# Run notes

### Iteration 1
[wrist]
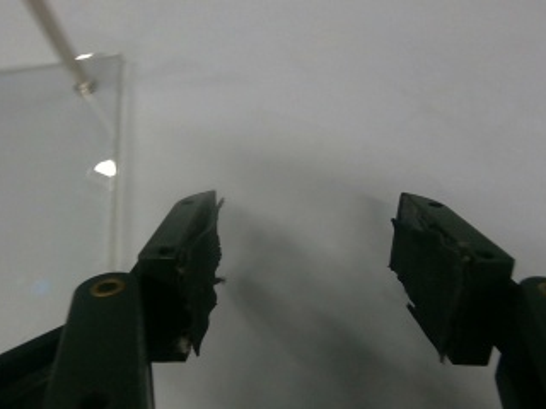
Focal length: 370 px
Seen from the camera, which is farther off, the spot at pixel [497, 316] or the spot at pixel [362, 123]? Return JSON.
{"value": "spot at pixel [362, 123]"}
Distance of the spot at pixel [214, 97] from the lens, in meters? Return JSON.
{"value_m": 0.177}
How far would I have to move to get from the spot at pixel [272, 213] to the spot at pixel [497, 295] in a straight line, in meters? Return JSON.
{"value_m": 0.091}
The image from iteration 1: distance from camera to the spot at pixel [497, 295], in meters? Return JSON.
{"value_m": 0.070}

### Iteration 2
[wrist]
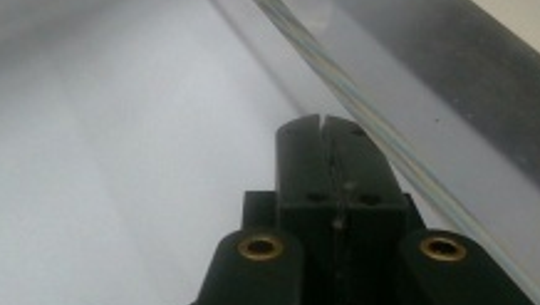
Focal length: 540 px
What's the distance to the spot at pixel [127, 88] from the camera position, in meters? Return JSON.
{"value_m": 0.217}
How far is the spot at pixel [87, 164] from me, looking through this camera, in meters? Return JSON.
{"value_m": 0.196}
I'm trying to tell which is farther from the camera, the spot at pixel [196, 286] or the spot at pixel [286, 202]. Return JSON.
{"value": "spot at pixel [196, 286]"}

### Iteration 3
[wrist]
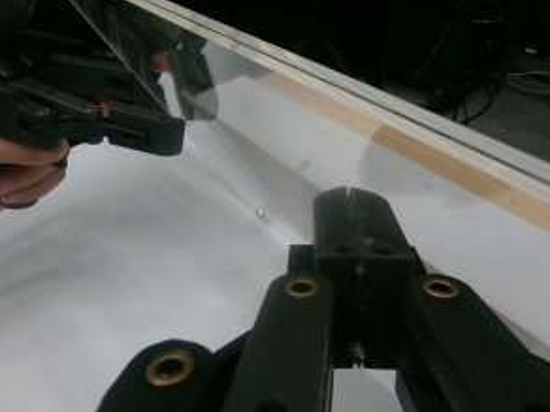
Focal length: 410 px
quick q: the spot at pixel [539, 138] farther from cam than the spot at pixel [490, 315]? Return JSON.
{"value": true}

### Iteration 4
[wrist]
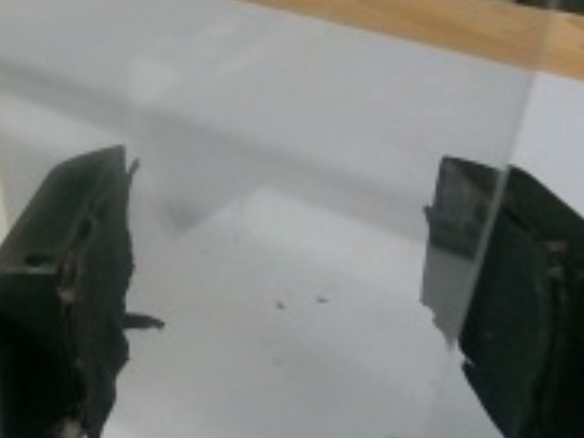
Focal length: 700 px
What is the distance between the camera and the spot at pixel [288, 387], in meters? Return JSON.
{"value_m": 0.232}
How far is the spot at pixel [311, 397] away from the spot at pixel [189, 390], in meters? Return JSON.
{"value_m": 0.040}
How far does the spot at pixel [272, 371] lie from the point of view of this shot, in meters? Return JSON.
{"value_m": 0.236}
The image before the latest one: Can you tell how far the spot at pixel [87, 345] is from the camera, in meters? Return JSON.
{"value_m": 0.301}
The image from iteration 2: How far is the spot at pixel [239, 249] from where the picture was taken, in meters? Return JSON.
{"value_m": 0.074}
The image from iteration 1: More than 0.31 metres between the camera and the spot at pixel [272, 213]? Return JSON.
{"value": false}
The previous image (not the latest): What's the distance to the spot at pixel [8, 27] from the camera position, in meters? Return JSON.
{"value_m": 0.230}
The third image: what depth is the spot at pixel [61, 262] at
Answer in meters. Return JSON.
{"value_m": 0.360}
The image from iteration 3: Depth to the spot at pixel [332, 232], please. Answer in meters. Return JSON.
{"value_m": 0.089}
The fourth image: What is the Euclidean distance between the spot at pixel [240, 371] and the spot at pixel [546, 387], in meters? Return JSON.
{"value_m": 0.164}
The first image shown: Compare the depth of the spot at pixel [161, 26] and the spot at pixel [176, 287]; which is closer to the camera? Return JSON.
{"value": "spot at pixel [176, 287]"}
